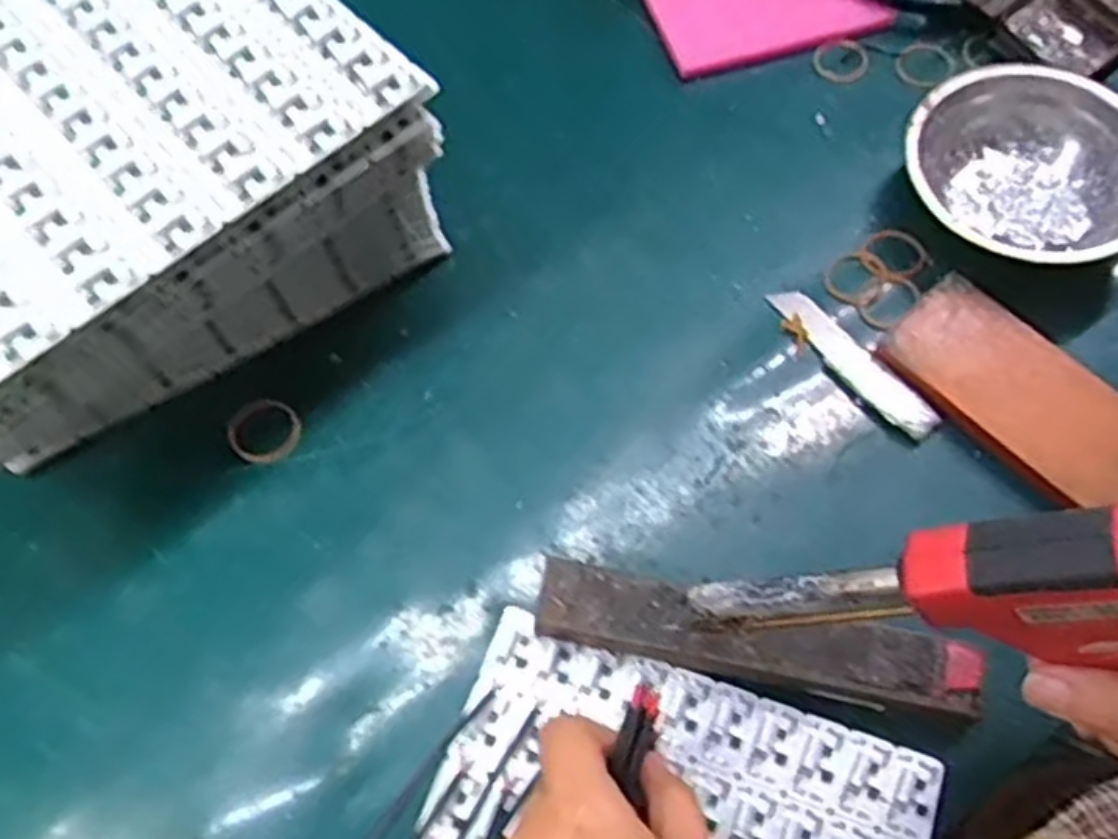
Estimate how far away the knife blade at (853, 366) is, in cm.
49.9
